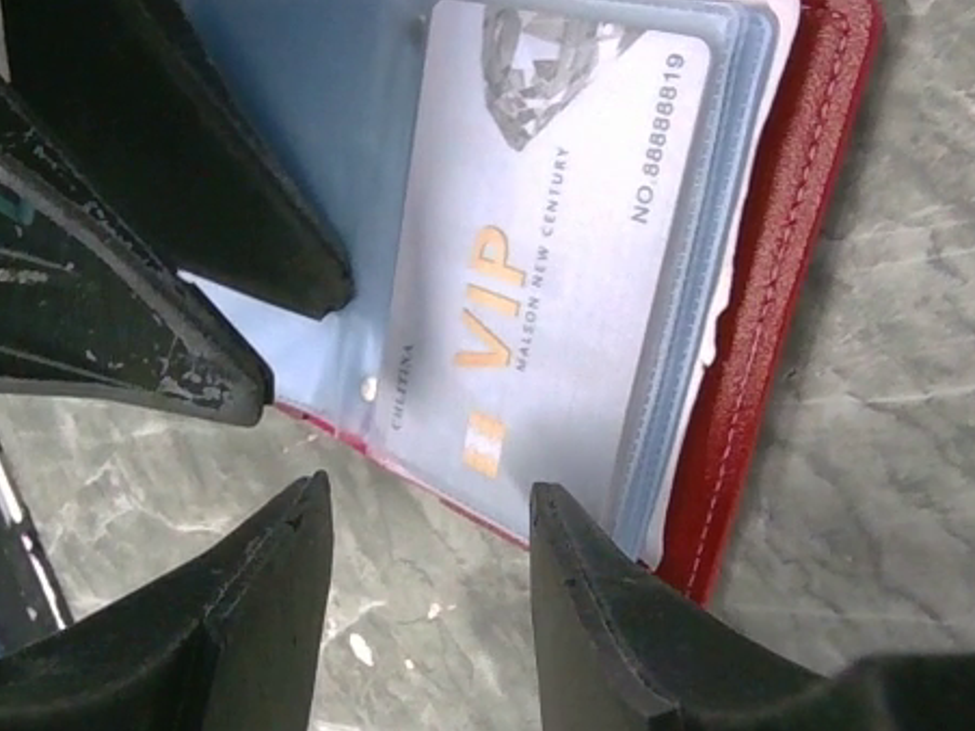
- If this image were displayed normally, would the part of the red cover at (844, 18) show up on the left or right half?
A: left B: right
- B
- Splitting the image down the middle, would the right piece hold more or less of the red cover at (844, 18) than the left piece?
A: less B: more
- B
